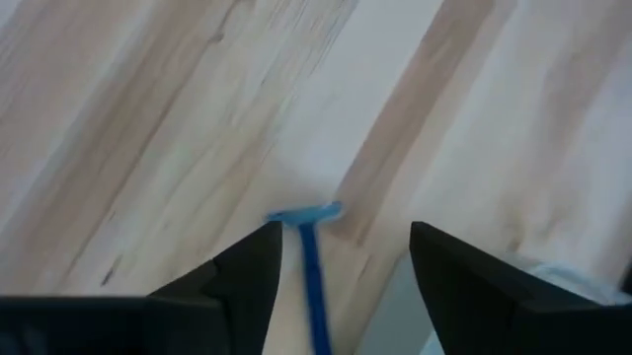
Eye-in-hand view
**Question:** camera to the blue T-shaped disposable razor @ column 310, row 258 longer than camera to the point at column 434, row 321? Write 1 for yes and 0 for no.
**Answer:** 1

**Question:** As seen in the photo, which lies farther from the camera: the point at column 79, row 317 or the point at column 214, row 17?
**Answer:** The point at column 214, row 17

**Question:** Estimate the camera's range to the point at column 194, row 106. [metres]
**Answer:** 0.168 m

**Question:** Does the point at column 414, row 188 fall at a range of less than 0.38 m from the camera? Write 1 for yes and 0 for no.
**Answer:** 1

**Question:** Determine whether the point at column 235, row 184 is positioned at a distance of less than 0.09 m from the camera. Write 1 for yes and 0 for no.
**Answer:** 0

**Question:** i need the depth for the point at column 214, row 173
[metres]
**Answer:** 0.171 m

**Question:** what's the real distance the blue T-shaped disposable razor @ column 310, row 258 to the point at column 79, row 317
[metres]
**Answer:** 0.153 m

